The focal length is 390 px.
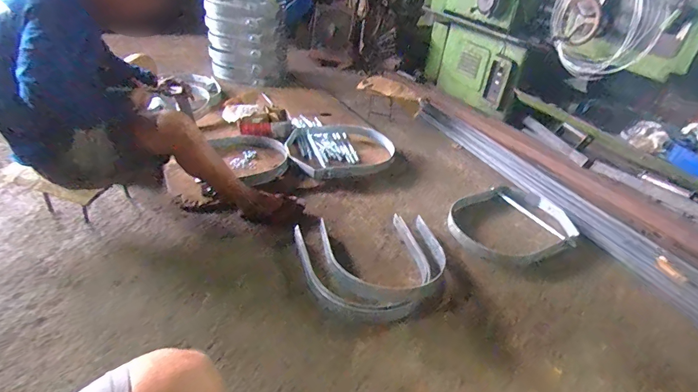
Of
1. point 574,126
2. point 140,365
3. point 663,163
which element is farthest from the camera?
point 574,126

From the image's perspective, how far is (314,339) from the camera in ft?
3.473

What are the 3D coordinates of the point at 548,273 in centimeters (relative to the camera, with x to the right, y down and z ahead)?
(70.9, 27.5, 137.2)

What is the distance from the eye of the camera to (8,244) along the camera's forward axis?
51.72 inches

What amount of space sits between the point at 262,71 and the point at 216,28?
1.294 ft

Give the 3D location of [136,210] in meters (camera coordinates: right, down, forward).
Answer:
(-0.788, 0.053, 1.484)

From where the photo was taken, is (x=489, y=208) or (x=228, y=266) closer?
(x=228, y=266)

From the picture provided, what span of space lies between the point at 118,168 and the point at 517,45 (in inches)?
81.25

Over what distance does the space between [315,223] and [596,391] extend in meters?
0.980

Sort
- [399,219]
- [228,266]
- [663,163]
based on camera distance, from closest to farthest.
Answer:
[228,266] < [399,219] < [663,163]

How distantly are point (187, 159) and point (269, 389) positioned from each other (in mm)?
996

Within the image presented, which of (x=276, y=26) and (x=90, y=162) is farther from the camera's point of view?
(x=276, y=26)

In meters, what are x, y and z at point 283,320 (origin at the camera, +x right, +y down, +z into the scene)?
(-0.182, 0.344, 1.107)

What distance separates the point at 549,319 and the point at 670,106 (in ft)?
5.015

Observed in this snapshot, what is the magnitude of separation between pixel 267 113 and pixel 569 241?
1.508 metres

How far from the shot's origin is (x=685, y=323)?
4.115 feet

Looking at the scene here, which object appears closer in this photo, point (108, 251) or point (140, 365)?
point (140, 365)

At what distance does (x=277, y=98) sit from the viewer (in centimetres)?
268.3

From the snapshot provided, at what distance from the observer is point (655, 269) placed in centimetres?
152.8

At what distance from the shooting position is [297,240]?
131.4 cm

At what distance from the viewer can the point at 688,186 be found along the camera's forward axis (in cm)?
155.6

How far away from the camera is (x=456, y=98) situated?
2683 mm

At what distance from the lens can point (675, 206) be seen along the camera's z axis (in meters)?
1.604
